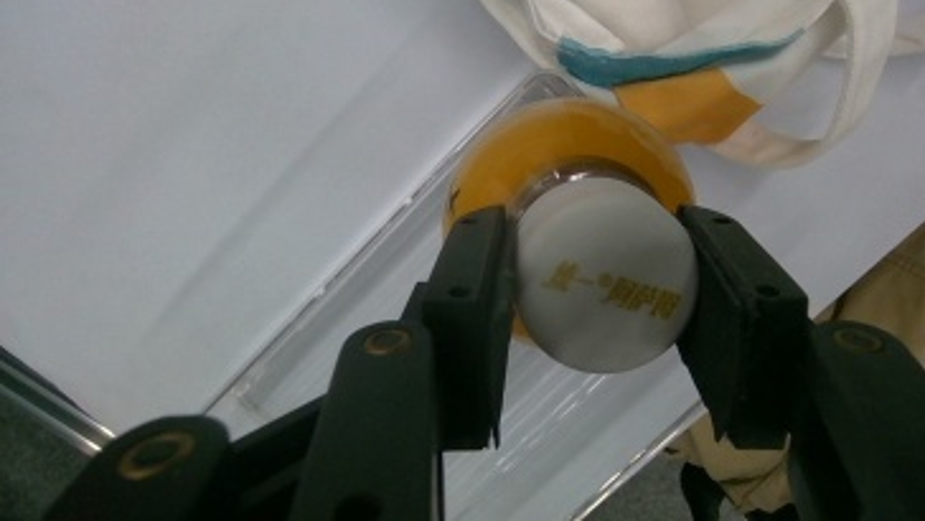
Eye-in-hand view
The white cap near 603,280 is roughly 1 in across.
The camera sees the white cap near 603,280 at a depth of 3 in.
